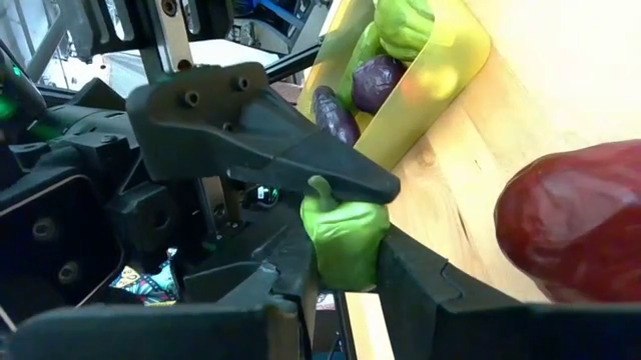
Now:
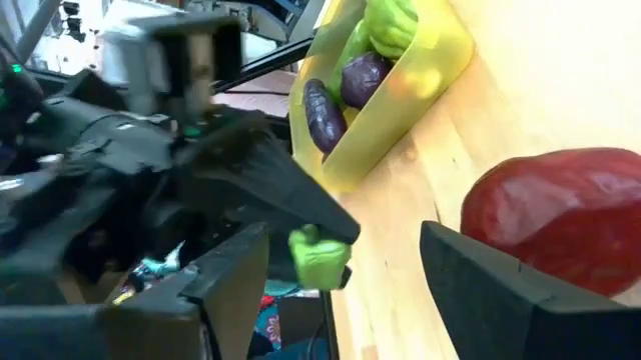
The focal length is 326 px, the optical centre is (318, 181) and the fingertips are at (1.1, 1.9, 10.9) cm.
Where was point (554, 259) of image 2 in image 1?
[611, 261]
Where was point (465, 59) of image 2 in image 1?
[482, 57]
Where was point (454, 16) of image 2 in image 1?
[470, 14]
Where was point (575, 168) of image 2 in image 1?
[626, 161]
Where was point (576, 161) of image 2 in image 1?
[626, 154]
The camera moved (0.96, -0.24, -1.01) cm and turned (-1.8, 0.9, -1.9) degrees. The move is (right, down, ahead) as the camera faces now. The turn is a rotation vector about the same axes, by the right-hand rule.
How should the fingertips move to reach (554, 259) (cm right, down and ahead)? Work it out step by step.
In image 1: (611, 261)
Lens distortion: small
With the camera's turn undone = (611, 261) rotated by (1.8, -0.9, 1.9) degrees = (597, 259)
Parallax in x = 597 - 554 = 43 px
Pixels from centre = 597 - 318 = 279 px
Depth = (focal length × move right - pixels from centre × move ahead) / parallax = (326 × 0.96 - 279 × (-1.01)) / 43 = (312.96 - (-281.79)) / 43 = 594.75 / 43 = 13.8 cm
Right of the camera = (x - centre x) × depth / focal length = (554 - 318) × 13.8 / 326 = 10.0 cm
Down from the camera = (y - centre y) × depth / focal length = (259 - 181) × 13.8 / 326 = 3.3 cm
Offset = (right, down, depth) - fingertips = (10.0, 3.3, 13.8) - (1.1, 1.9, 10.9) = (8.9, 1.4, 2.9) cm
Would the fingertips close on that exact spot? no
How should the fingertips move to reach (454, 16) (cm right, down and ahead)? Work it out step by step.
In image 1: (470, 14)
Lens distortion: small
With the camera's turn undone = (470, 14) rotated by (1.8, -0.9, 1.9) degrees = (472, 7)
Parallax in x = 472 - 454 = 18 px
Pixels from centre = 472 - 318 = 154 px
Depth = (focal length × move right - pixels from centre × move ahead) / parallax = (326 × 0.96 - 154 × (-1.01)) / 18 = (312.96 - (-155.54)) / 18 = 468.5 / 18 = 26.0 cm
Right of the camera ≈ 11.0 cm
Down from the camera ≈ -13.3 cm
Offset = (right, down, depth) - fingertips = (11.0, -13.3, 26.0) - (1.1, 1.9, 10.9) = (9.9, -15.2, 15.1) cm
Would the fingertips close on that exact spot? no
